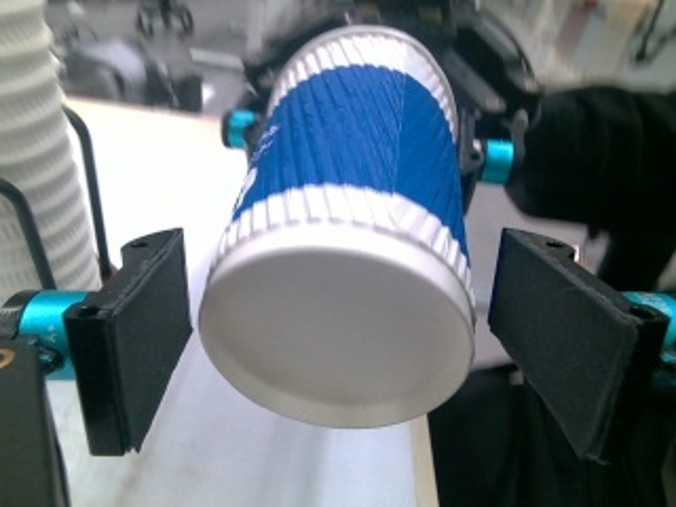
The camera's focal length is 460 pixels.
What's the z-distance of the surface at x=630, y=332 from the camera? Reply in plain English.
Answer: The camera's distance to the surface at x=630, y=332 comes out to 0.067 m.
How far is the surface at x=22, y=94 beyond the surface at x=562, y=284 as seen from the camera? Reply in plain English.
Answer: The surface at x=22, y=94 is farther from the camera than the surface at x=562, y=284 by 0.097 m.
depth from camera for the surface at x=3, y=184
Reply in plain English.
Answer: In camera coordinates, the surface at x=3, y=184 has a depth of 0.184 m.
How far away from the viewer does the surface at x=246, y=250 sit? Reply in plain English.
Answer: In camera coordinates, the surface at x=246, y=250 has a depth of 0.072 m.
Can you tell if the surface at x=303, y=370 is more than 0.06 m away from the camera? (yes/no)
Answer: yes
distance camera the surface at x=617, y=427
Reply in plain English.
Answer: The distance between the lens and the surface at x=617, y=427 is 0.073 m.
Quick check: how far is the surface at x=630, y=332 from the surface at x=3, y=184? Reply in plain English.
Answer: The surface at x=630, y=332 and the surface at x=3, y=184 are 0.222 m apart.
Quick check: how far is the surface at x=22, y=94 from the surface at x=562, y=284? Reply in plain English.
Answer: The vector from the surface at x=22, y=94 to the surface at x=562, y=284 has a length of 0.211 m.
